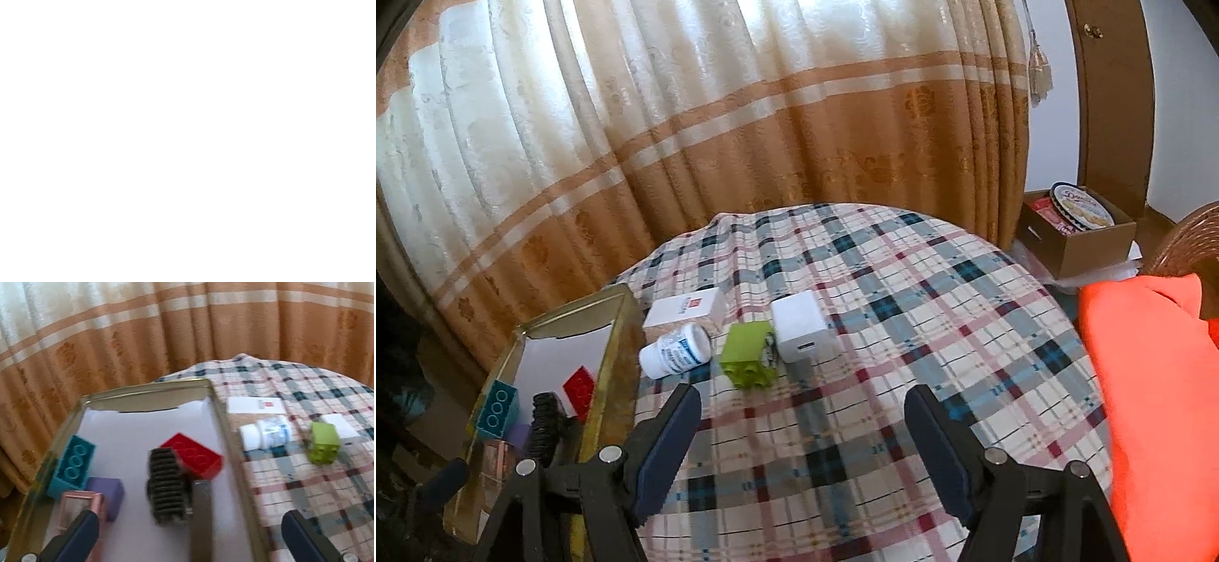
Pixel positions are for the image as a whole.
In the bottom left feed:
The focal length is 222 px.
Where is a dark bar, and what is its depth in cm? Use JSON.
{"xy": [201, 535], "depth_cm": 15.2}
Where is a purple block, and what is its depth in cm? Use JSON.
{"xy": [107, 495], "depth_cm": 19.3}
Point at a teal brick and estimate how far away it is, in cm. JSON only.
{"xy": [72, 466], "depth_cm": 19.7}
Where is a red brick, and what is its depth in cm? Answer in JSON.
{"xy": [196, 457], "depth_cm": 21.7}
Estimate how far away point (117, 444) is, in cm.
27.2
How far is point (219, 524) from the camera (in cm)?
18.2
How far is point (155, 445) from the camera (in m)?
0.269
